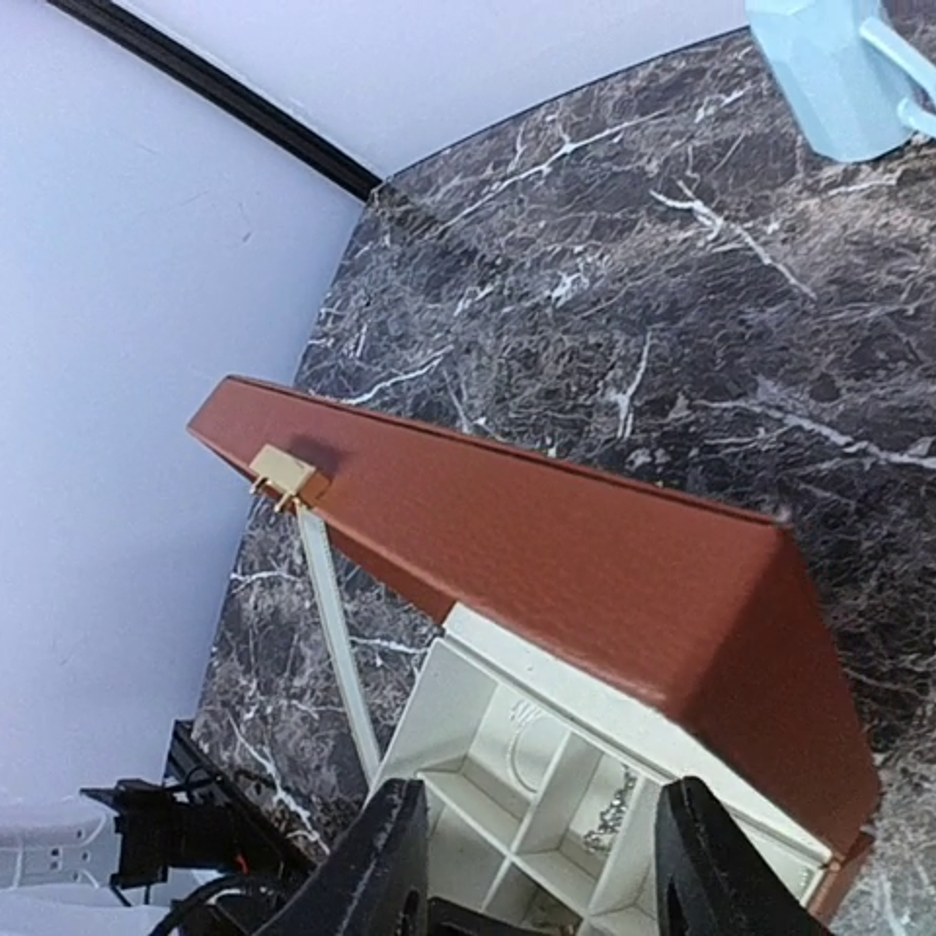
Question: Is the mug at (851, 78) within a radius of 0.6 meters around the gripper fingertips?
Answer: yes

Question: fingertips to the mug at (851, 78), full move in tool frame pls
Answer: right by 0.163 meters, up by 0.150 meters, forward by 0.285 meters

